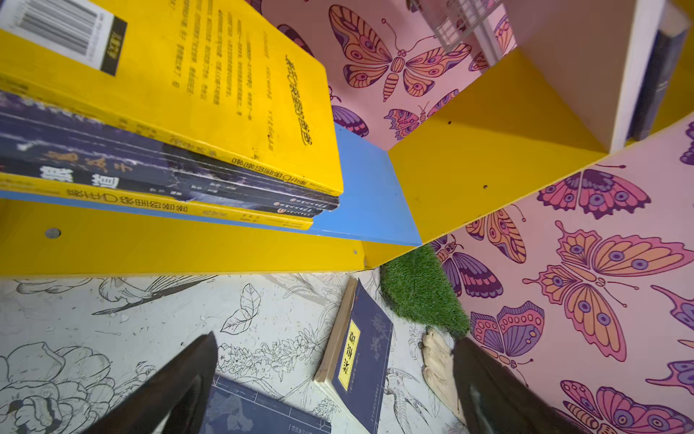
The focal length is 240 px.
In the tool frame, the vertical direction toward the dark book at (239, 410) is down.
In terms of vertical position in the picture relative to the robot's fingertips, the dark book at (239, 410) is further down.
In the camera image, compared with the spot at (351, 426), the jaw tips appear higher.
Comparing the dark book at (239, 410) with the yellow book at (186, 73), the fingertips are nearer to the yellow book.
